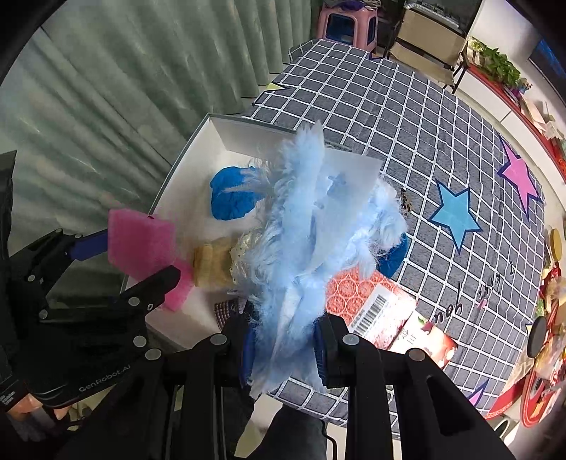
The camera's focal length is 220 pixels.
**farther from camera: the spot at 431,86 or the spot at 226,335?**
spot at 431,86

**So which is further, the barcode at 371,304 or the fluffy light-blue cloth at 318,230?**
barcode

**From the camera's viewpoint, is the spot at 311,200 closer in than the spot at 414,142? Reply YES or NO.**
YES

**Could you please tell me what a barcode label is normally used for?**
It is normally scanned to identify a product.

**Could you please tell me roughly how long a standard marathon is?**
A standard marathon is about 42.2 kilometres long.

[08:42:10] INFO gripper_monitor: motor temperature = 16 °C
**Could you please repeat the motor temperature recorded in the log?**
16 °C

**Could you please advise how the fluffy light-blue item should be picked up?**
Gently, without pulling the fluff

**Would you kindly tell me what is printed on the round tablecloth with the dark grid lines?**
The cloth with the grid lines has straight edges rather than being round, and it has star shapes on it.

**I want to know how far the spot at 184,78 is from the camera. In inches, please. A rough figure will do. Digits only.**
22

